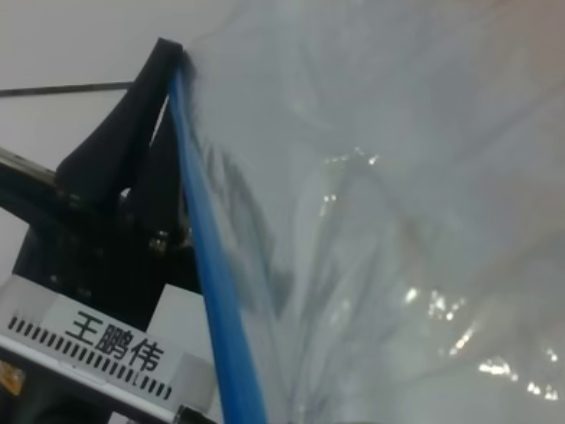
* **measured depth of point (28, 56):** 26.4 in
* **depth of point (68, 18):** 25.9 in
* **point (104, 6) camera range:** 25.8 in
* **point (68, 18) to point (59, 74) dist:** 1.8 in
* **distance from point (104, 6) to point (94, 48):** 1.3 in
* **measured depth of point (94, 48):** 26.4 in
